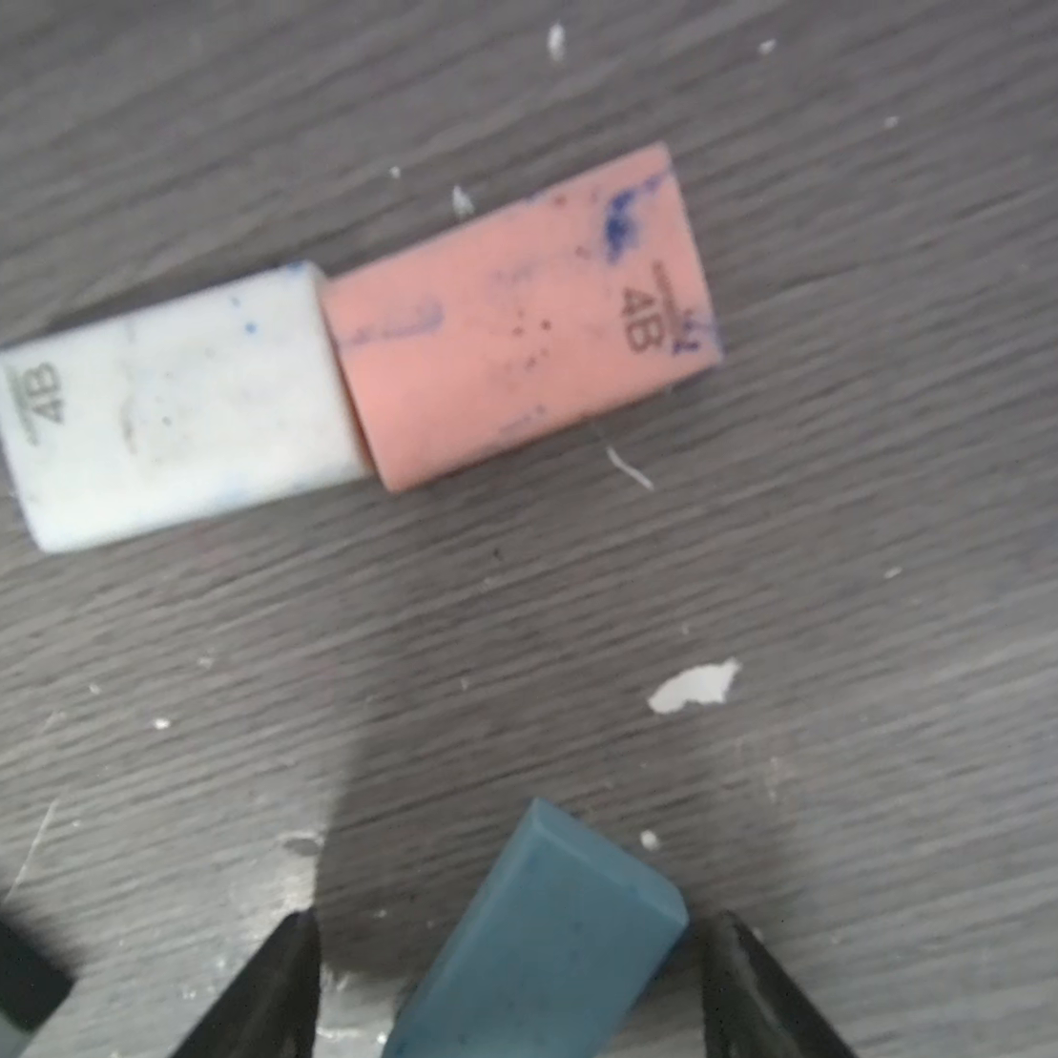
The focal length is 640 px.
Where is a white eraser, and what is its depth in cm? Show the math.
Position in the image: (168, 415)
Edge pixels: (5, 453), (336, 368)
Size in the image = √((336 - 5)² + (453 - 368)²) = 342 px
Real size ≈ 4.2 cm
Depth = focal length · real size / size in the image = 640 · 4.2 / 342 = 7.9 cm
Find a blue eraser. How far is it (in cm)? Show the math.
Position in the image: (575, 920)
Edge pixels: (451, 935), (609, 1038)
Size in the image = √((609 - 451)² + (1038 - 935)²) = 189 px
Real size ≈ 2.5 cm
Depth = focal length · real size / size in the image = 640 · 2.5 / 189 = 8.5 cm
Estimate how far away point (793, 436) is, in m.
0.082
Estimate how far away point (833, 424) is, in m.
0.082
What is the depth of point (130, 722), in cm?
9.3
